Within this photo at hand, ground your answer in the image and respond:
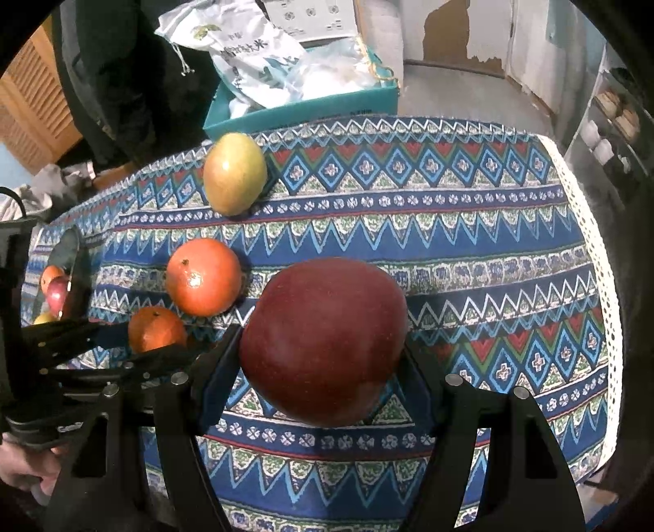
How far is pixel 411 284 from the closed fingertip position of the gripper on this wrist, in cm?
10.2

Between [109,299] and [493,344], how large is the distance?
383 mm

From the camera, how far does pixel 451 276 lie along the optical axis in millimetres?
188

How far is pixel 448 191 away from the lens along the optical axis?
21.9 centimetres

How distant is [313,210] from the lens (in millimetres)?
240

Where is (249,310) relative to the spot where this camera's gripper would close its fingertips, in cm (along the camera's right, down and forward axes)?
(-5.8, 0.3, 8.1)

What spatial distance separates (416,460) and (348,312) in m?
0.14

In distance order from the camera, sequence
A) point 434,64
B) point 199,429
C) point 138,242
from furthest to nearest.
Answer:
point 434,64
point 138,242
point 199,429

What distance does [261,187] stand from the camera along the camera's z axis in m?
0.23

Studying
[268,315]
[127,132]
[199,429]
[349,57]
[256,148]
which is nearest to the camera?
[199,429]

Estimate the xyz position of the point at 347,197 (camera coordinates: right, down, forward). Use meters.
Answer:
(0.030, -0.066, 0.238)

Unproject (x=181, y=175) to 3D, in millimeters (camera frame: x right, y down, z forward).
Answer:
(-176, -117, 282)

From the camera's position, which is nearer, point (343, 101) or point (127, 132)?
point (343, 101)

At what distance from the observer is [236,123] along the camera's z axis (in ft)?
1.21

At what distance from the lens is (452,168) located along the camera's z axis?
0.22 metres

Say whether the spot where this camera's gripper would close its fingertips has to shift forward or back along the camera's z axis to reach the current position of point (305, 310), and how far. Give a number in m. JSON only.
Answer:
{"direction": "back", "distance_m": 0.050}

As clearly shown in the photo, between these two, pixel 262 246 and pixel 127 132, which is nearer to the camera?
pixel 262 246

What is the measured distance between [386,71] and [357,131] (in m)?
0.23

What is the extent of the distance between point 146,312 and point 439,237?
0.801 feet

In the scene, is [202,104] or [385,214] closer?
[385,214]

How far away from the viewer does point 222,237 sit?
0.25 m

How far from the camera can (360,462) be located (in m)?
0.13

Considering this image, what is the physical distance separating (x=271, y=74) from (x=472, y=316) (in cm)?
48.5

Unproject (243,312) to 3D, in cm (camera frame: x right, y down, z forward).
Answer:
(-6.3, 4.1, 21.0)

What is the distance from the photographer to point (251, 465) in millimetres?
137

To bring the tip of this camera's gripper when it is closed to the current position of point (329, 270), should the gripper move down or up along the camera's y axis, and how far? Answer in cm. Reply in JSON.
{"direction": "up", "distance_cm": 3.4}

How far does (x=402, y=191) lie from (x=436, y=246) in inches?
2.55
